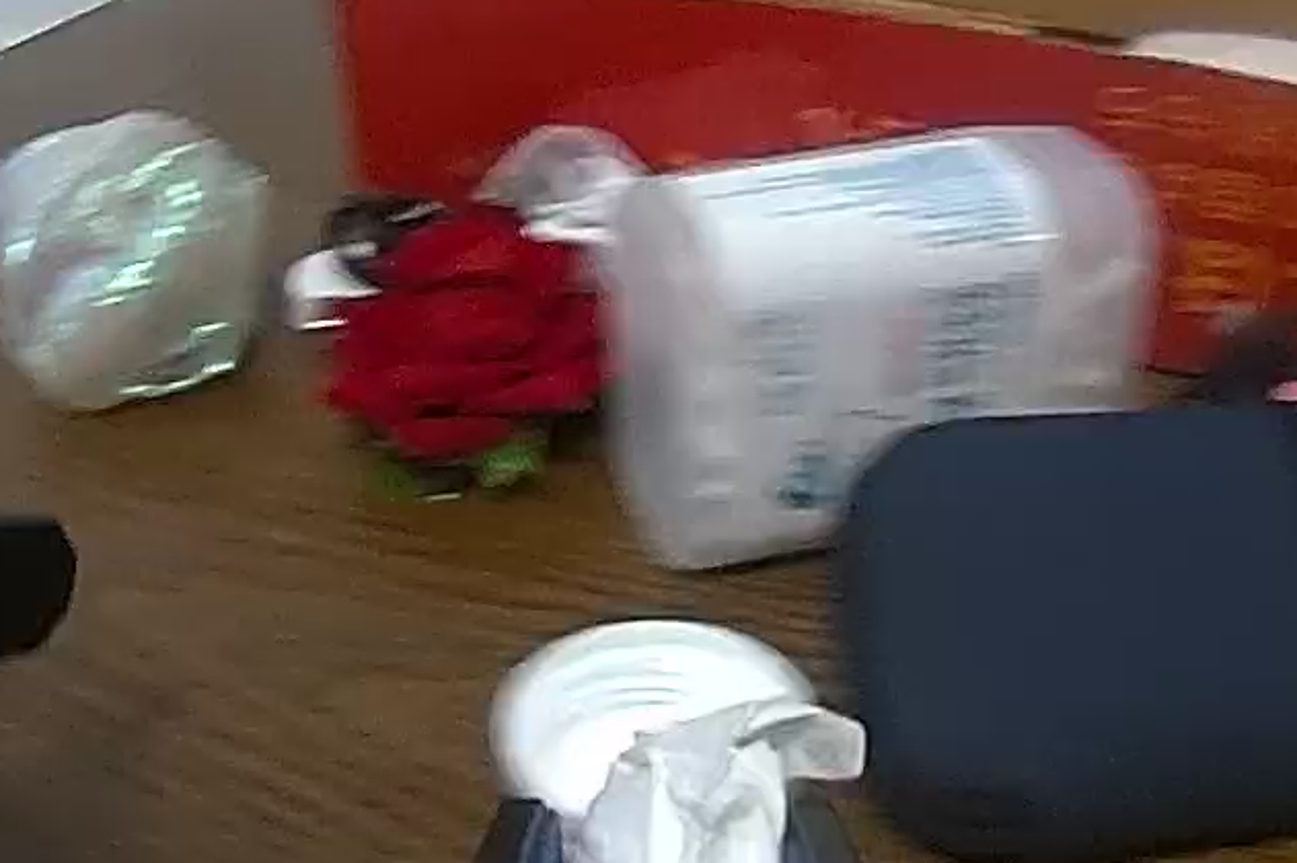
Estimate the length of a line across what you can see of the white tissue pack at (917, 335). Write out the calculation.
Real span ≈ 9.3 cm
Opposite edges: (615, 382), (1152, 300)
Span in pixels = √((1152 - 615)² + (382 - 300)²) = 543 px
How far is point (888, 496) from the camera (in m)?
0.226
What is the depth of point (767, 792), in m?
0.142
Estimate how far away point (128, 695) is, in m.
0.240
